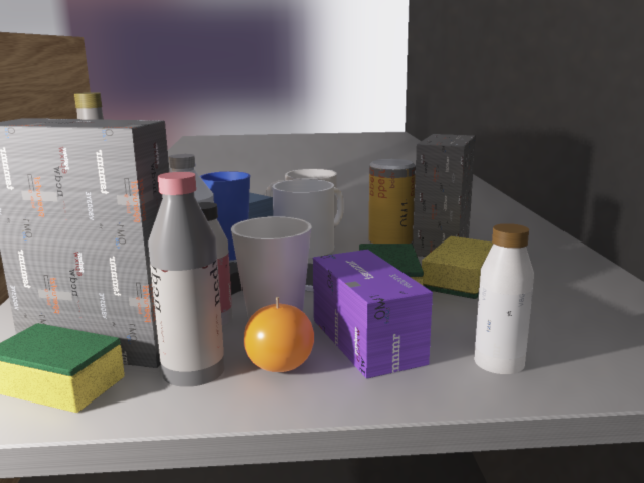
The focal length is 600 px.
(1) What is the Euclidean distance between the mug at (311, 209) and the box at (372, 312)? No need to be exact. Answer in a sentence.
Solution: Measured point to point, the mug at (311, 209) and the box at (372, 312) are 0.33 metres apart.
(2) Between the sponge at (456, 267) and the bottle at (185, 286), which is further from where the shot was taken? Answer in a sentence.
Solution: Comparing the bottle at (185, 286) with the sponge at (456, 267), the object at greater depth is the sponge.
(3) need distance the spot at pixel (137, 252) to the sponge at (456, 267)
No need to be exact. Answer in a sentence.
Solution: The distance of the spot at pixel (137, 252) from the sponge at (456, 267) is about 0.36 metres.
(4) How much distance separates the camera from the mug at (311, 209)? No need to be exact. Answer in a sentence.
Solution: Relative to the camera, the mug at (311, 209) sits at a depth of 0.82 metres.
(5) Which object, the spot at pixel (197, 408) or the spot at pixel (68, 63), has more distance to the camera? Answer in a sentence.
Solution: Between the spot at pixel (197, 408) and the spot at pixel (68, 63), the greater distance from the camera belongs to the spot at pixel (68, 63).
